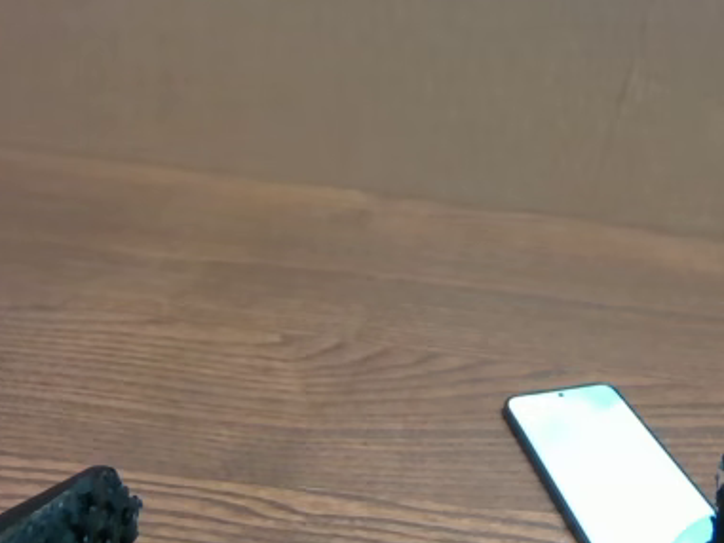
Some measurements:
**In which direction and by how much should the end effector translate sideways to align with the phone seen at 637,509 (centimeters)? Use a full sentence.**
Laterally, the phone seen at 637,509 lies away from the gripper tips by 10 centimeters right.

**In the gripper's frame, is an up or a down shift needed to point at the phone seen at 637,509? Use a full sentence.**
To aim directly at the phone seen at 637,509, the end effector must shift, in its own frame, down.

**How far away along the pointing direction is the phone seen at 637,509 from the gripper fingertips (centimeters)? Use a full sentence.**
Counting only the direction the gripper points, the phone seen at 637,509 is ahead of the jaw tips by 15 centimeters.

